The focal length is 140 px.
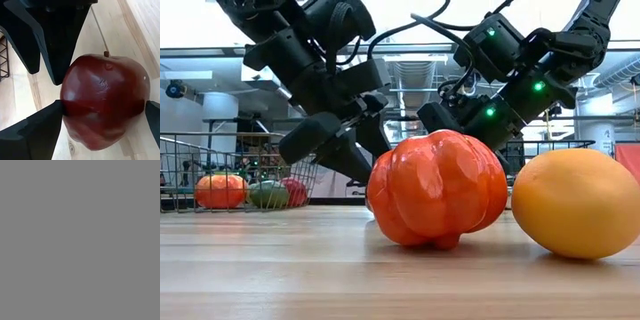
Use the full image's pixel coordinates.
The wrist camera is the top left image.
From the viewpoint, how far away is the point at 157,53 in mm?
146

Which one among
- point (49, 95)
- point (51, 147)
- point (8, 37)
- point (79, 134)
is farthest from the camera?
point (49, 95)

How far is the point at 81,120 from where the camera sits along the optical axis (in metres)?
0.10

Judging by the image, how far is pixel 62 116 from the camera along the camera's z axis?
114 mm

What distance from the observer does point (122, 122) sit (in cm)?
9.7

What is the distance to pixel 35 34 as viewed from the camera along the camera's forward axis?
0.376ft

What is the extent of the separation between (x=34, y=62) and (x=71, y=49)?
0.06 meters

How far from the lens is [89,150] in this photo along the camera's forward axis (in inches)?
6.44

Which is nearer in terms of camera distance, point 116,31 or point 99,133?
point 99,133

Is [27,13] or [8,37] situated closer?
[27,13]

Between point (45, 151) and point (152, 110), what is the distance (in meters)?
0.07

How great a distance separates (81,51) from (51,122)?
0.13 m

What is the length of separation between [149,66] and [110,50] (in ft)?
0.17

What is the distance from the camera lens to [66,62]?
0.13m

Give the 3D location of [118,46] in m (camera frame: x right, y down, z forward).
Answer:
(0.047, -0.040, 0.171)

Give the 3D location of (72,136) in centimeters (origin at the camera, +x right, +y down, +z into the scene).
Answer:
(-0.6, 4.5, 11.6)

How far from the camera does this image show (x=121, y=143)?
0.15 meters
